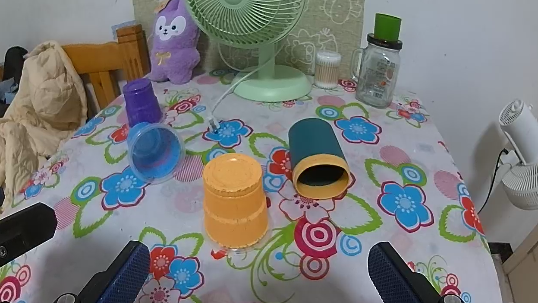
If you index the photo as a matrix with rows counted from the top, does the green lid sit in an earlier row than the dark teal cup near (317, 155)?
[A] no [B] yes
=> B
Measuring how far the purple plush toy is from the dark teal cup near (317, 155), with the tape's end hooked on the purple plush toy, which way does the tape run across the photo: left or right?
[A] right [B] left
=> A
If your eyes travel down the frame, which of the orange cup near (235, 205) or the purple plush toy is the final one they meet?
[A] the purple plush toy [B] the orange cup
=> B
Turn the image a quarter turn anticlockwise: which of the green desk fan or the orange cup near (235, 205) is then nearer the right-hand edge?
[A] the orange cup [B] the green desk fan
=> A
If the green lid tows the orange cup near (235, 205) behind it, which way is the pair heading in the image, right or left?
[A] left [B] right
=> B
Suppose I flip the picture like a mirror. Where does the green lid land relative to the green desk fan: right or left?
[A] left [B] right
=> A
